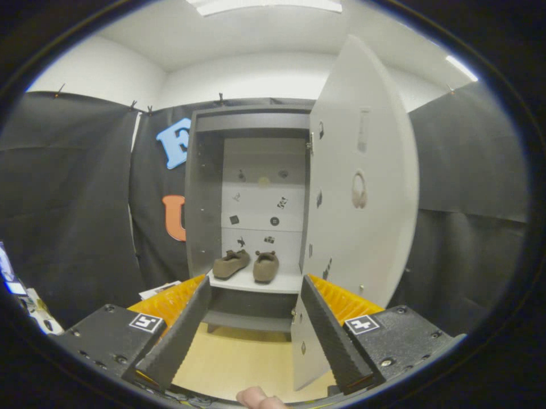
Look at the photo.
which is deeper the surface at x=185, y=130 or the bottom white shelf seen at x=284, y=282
the surface at x=185, y=130
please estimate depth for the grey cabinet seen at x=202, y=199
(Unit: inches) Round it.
23 in
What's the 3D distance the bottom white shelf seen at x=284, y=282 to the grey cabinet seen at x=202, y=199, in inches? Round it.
17 in
